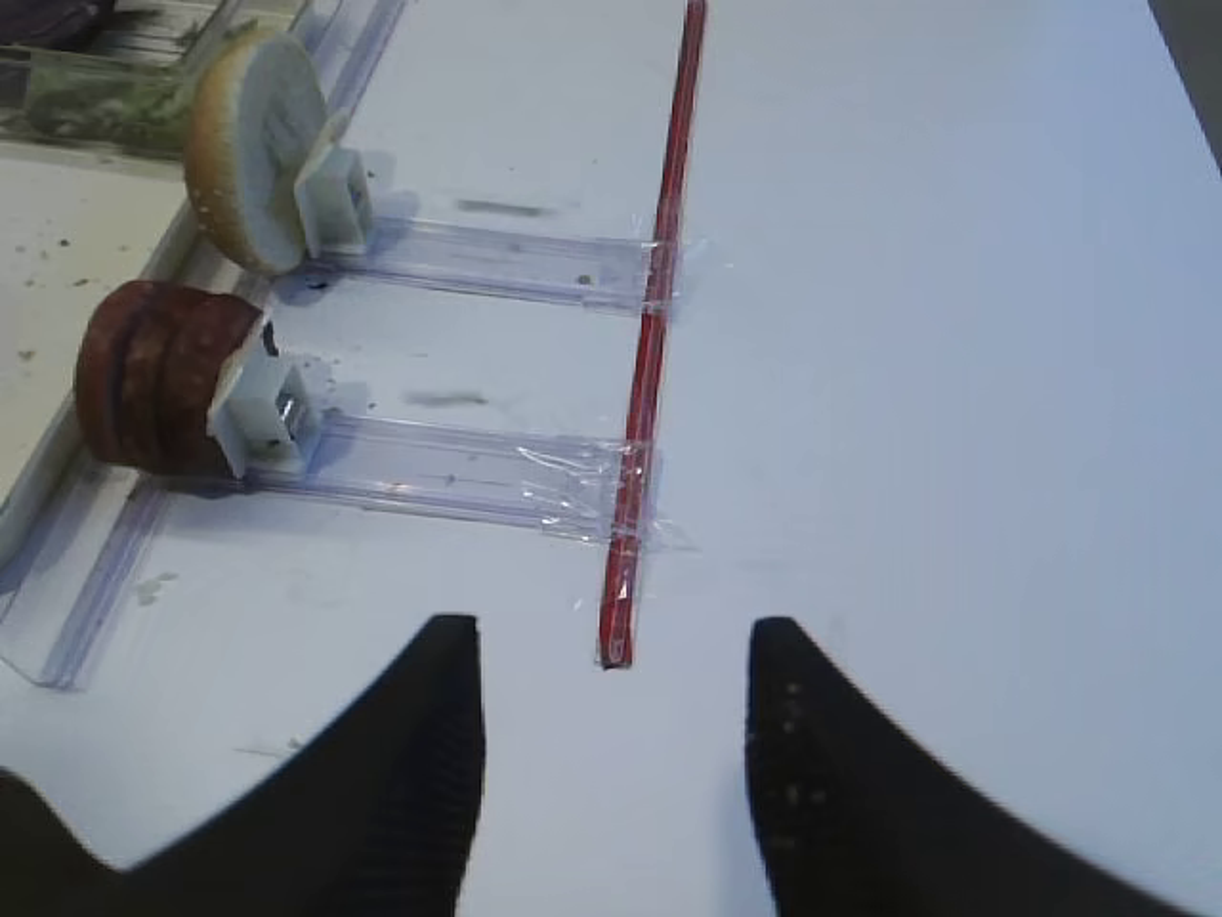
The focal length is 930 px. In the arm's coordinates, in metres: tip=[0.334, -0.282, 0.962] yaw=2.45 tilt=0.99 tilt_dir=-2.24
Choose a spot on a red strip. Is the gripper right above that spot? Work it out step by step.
Red strip: pixel (621, 577)
Going straight down, the gripper lands at: (628, 906)
Gap right in the image ≈ -0.002 m
Gap up in the image ≈ 0.100 m
Image right, in the arm's axes = (cos(yaw), sin(yaw)) = (cos(2.45), sin(2.45)) = (-0.770, 0.638)
Image up, in the arm's axes = (-sin(yaw), cos(yaw)) = (-0.638, -0.770)
Move = gap right × image right + gap up × image up = -0.002 × (-0.770, 0.638) + 0.100 × (-0.638, -0.770) = (-0.062, -0.078) m
New position = tip + move = (0.334, -0.282) + (-0.062, -0.078) = (0.272, -0.360) m
Distance to move = √((-0.062)² + (-0.078)²) = 0.100 m
Lined up (within 0.02 m)? 0.100 ≥ 0.02, so no
